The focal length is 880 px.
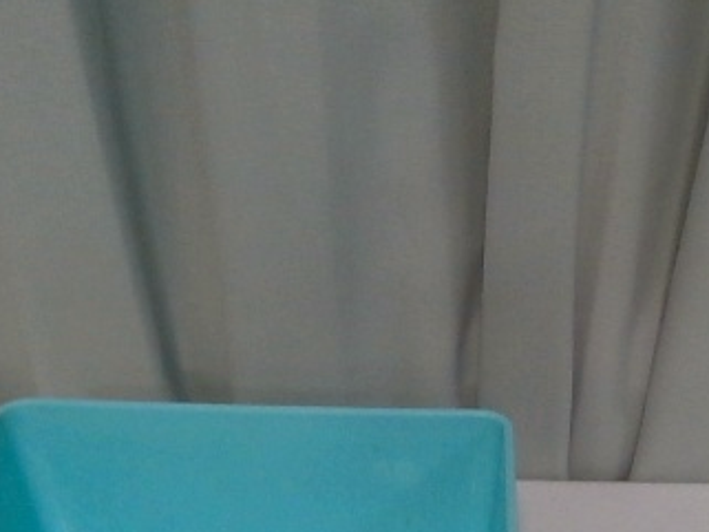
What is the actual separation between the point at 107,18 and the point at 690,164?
27.8cm

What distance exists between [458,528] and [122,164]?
240 mm

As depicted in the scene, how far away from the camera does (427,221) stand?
17.21 inches

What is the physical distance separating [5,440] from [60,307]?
0.077m

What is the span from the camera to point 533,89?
39.3 cm

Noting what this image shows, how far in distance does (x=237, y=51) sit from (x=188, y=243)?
0.356 feet

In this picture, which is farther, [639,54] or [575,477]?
[575,477]

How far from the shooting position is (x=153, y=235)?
1.525ft

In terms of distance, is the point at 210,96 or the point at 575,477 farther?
the point at 575,477

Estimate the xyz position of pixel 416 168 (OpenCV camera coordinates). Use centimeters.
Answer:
(3.0, -4.5, 42.7)

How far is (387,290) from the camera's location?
453mm

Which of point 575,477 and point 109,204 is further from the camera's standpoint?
point 575,477

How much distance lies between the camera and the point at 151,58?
0.430 metres

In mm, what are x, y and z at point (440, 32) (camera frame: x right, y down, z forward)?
(39, -103, 405)

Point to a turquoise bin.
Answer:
(495, 502)

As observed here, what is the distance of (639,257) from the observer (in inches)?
17.19

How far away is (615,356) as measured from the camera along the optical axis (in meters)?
0.459

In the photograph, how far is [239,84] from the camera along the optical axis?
0.411 meters
